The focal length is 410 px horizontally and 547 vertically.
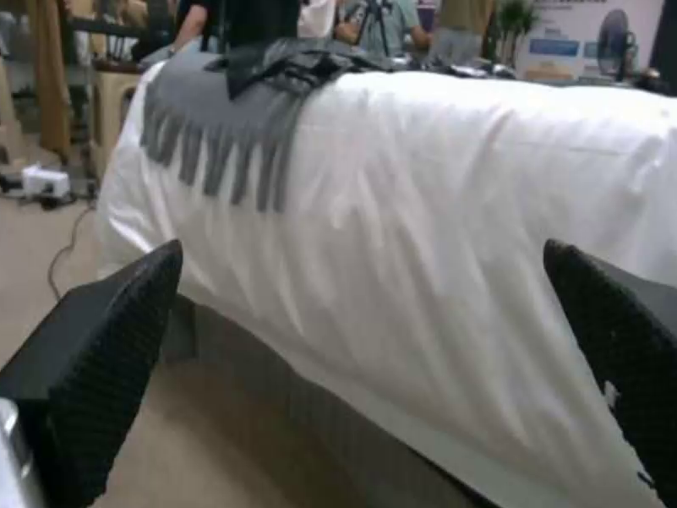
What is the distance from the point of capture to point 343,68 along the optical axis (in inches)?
21.64

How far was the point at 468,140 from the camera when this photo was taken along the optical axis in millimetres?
431

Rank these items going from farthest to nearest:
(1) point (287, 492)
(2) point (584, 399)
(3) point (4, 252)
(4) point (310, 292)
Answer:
(3) point (4, 252) → (1) point (287, 492) → (4) point (310, 292) → (2) point (584, 399)

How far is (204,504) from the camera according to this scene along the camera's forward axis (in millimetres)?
715

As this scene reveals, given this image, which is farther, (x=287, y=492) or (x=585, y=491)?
(x=287, y=492)

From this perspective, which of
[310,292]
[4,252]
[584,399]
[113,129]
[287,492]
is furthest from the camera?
[113,129]

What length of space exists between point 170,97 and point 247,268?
0.317m

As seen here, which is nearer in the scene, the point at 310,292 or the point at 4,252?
the point at 310,292

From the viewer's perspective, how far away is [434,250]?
0.454m

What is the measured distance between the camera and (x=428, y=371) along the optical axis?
0.479 meters

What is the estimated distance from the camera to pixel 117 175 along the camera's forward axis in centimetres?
86.4

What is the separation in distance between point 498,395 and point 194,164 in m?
0.547

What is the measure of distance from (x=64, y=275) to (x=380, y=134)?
1221 millimetres

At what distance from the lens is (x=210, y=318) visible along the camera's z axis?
3.215 feet

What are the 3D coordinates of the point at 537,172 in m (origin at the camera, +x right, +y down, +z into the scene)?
(0.188, -0.058, 0.392)

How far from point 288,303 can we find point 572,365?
1.176ft

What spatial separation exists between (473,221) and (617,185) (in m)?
0.123

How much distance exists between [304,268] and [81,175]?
185.6 centimetres

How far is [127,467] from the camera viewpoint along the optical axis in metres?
0.755

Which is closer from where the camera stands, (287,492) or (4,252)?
(287,492)

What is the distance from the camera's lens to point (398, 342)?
1.629 feet

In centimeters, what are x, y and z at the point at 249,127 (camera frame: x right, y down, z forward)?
(-13.3, -14.4, 61.9)

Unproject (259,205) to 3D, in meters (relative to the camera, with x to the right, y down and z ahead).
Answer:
(-0.117, -0.054, 0.608)
